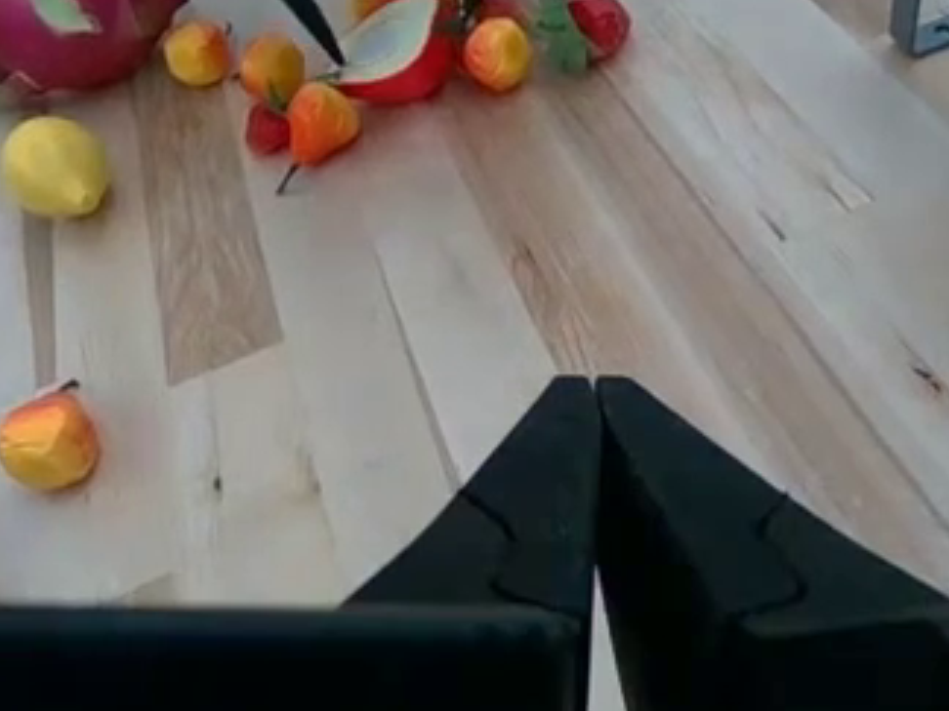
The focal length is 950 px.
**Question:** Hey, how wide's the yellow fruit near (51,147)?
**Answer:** 43 mm

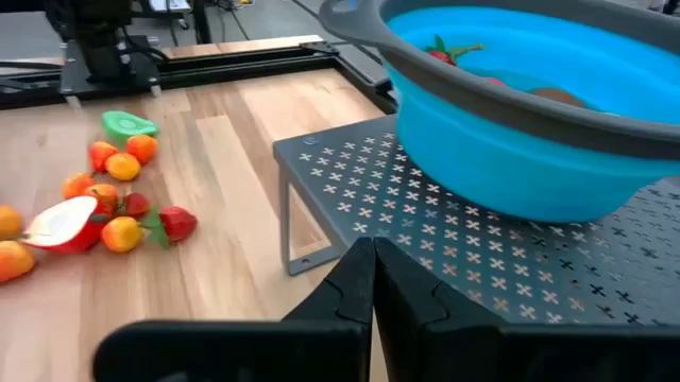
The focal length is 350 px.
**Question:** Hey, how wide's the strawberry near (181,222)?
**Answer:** 25 mm

